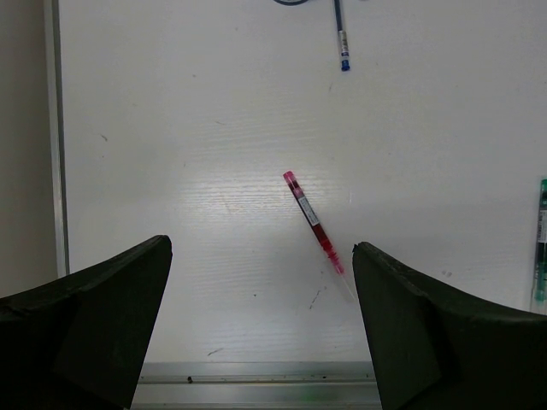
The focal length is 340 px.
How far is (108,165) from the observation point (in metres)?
0.355

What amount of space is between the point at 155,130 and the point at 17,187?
0.161 m

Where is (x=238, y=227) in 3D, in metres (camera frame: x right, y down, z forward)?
(-0.035, 0.020, 0.339)

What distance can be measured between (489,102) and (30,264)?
1.635ft

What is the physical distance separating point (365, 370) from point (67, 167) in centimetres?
37.3

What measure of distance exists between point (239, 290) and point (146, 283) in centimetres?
22.3

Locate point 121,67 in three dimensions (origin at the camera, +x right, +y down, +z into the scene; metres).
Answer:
(-0.162, -0.151, 0.355)

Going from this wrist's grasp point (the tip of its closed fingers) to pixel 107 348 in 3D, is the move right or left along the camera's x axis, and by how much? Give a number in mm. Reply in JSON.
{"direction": "left", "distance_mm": 41}

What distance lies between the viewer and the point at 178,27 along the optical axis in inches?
13.74

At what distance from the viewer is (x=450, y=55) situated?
1.046ft

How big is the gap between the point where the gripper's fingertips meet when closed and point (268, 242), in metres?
0.187

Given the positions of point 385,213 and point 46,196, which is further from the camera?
point 46,196

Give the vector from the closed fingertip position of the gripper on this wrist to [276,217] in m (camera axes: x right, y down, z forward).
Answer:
(0.009, -0.008, 0.185)

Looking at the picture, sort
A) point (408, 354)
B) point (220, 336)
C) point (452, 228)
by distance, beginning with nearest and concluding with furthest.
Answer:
point (408, 354) < point (452, 228) < point (220, 336)

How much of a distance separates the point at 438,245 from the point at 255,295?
7.19 inches

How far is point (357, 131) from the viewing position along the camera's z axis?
1.074 ft

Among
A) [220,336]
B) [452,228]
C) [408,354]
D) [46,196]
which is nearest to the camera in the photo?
[408,354]

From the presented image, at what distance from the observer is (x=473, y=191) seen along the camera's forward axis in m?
0.315

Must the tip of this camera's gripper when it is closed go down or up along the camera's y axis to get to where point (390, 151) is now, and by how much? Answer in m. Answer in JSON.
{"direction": "up", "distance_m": 0.071}

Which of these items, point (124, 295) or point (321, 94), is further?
point (321, 94)

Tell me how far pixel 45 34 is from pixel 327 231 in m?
0.374

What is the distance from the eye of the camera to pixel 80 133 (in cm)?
35.9

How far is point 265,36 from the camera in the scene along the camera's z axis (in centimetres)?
33.9

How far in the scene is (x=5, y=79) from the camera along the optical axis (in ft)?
1.140

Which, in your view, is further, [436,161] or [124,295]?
[436,161]

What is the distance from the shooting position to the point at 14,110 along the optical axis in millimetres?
354

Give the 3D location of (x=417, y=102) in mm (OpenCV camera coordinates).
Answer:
(139, -102, 322)
